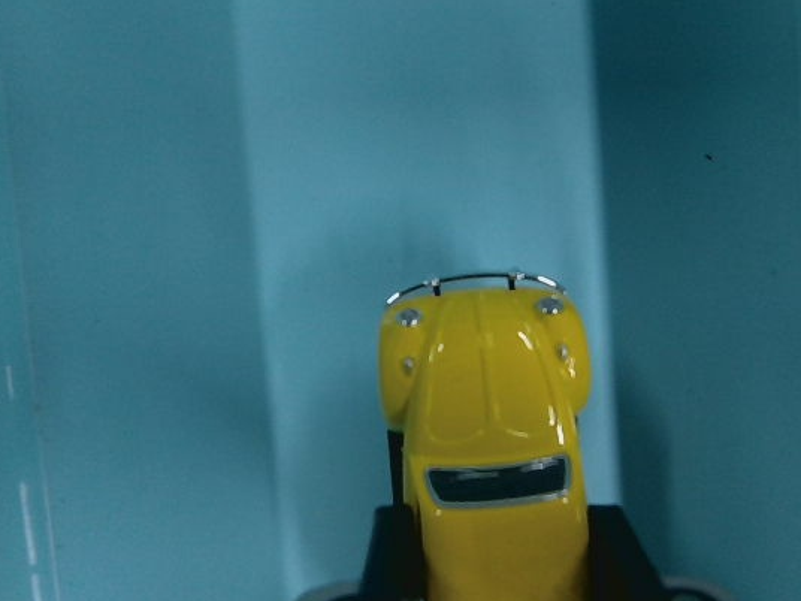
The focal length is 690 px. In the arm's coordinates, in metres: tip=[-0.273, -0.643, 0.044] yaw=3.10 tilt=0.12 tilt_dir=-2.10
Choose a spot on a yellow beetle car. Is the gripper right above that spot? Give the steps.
Yellow beetle car: at (484, 362)
Where the gripper would land: (499, 550)
Error right in the picture ≈ -0.004 m
Error up in the picture ≈ 0.045 m
Picture right, in the arm's axes = (cos(yaw), sin(yaw)) = (cos(3.10), sin(3.10)) = (-0.999, 0.042)
Picture up, in the arm's axes = (-sin(yaw), cos(yaw)) = (-0.042, -0.999)
Move = error right × picture right + error up × picture up = -0.004 × (-0.999, 0.042) + 0.045 × (-0.042, -0.999) = (0.002, -0.045) m
New position = tip + move = (-0.273, -0.643) + (0.002, -0.045) = (-0.271, -0.688) m
Distance to move = √(0.002² + (-0.045)²) = 0.045 m
Lined up (within 0.02 m)? 0.045 ≥ 0.02, so no
